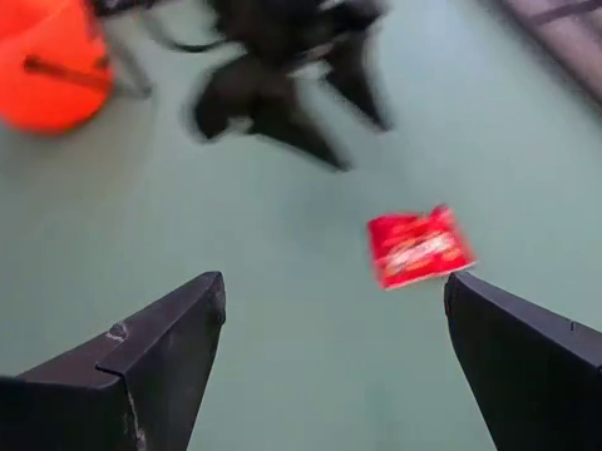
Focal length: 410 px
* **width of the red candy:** 86mm
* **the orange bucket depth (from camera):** 401mm
